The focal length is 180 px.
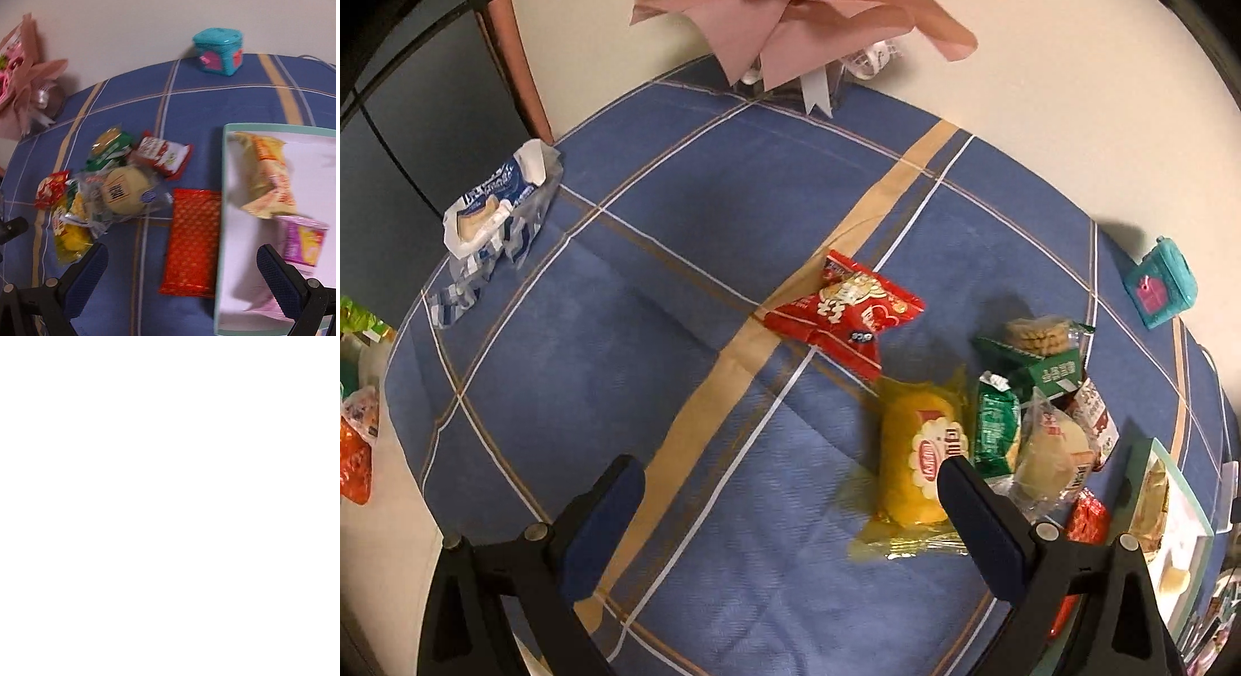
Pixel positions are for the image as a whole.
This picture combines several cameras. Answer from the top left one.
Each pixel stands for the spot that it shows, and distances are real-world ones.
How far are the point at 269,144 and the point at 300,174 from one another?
0.06 m

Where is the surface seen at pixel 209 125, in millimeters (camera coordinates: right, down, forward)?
(59, -63, 251)

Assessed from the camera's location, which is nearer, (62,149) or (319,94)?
(319,94)

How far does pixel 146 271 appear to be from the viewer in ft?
0.59

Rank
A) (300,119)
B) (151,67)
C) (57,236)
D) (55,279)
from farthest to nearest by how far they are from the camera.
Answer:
1. (151,67)
2. (300,119)
3. (57,236)
4. (55,279)

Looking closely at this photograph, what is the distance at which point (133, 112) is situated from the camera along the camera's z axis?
31.9 cm

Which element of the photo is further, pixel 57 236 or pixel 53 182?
pixel 53 182

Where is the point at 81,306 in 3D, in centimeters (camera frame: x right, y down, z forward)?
(-4.2, 6.2, 5.7)

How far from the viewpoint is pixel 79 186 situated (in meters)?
0.21

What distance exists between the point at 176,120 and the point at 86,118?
0.749 feet

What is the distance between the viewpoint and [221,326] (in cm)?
11.6

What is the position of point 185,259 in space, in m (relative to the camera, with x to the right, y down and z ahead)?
(0.017, 0.093, 0.165)

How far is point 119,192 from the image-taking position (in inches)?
7.27

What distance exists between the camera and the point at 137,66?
41.9cm

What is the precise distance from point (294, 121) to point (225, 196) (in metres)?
0.17

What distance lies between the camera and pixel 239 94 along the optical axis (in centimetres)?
26.5

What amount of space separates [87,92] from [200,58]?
335 millimetres

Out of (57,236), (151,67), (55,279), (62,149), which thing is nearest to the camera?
(55,279)

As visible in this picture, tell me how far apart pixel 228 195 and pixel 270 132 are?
0.10 meters

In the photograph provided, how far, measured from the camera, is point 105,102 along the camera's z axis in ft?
1.25

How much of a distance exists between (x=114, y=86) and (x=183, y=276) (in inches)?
17.09

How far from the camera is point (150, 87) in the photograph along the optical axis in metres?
0.35

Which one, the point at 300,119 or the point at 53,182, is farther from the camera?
the point at 53,182
